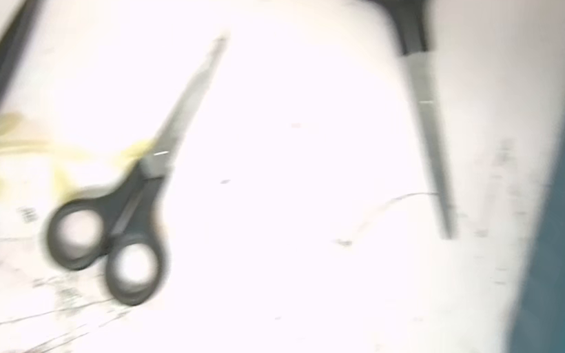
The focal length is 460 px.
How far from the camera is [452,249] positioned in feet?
0.804

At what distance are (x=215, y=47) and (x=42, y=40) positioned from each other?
89mm

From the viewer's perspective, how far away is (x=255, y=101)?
0.790ft

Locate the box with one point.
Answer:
(541,345)

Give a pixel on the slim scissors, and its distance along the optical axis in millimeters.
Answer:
(412, 45), 236 millimeters

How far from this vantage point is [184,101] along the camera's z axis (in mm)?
241

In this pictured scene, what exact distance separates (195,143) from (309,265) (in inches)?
3.32

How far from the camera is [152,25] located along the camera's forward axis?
239 mm

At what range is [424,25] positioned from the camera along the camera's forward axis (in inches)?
9.16

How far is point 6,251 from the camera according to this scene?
248mm

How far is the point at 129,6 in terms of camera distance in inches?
9.38

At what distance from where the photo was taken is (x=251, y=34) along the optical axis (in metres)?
0.238

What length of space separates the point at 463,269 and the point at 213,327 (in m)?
0.136

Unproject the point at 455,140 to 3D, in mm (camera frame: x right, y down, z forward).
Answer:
(91, -18, 241)

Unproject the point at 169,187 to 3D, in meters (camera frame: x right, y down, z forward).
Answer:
(-0.059, 0.005, 0.244)
